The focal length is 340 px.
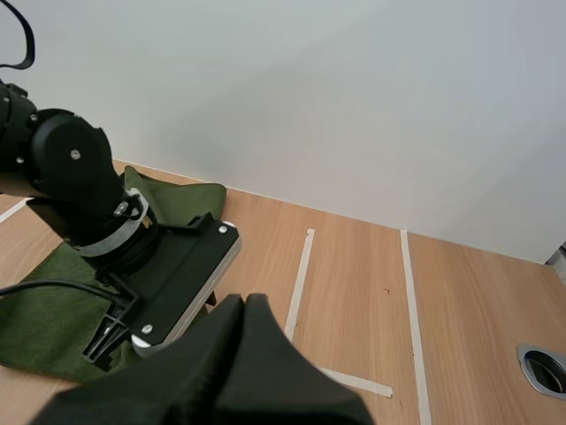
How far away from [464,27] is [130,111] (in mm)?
515

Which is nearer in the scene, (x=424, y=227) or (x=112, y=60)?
(x=112, y=60)

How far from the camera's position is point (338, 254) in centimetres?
54.7

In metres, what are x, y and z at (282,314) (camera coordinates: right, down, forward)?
(-0.006, 0.128, 0.441)

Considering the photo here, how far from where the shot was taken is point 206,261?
10.46 inches

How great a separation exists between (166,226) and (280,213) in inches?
12.98

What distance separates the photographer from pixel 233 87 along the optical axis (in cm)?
51.9

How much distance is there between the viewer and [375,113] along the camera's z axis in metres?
0.50

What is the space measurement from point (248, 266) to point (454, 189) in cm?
35.2

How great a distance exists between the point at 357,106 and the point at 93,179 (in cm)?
38.6

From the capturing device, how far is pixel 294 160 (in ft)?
1.90

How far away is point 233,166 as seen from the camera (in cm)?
61.1

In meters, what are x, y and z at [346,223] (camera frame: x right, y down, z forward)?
(0.105, 0.015, 0.611)

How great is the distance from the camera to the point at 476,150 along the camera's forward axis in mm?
509

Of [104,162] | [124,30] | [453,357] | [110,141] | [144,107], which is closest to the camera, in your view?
[104,162]

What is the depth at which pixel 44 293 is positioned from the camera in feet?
1.32

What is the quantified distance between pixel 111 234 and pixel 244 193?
0.39 metres

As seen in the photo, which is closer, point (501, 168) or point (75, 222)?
point (75, 222)

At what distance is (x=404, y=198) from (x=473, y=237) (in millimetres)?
148

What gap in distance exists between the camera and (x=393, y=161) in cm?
54.4

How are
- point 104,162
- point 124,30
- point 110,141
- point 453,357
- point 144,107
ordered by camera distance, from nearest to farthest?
point 104,162
point 453,357
point 124,30
point 144,107
point 110,141

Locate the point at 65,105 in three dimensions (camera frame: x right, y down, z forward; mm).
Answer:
(-391, -194, 600)

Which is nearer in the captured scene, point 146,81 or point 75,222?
point 75,222
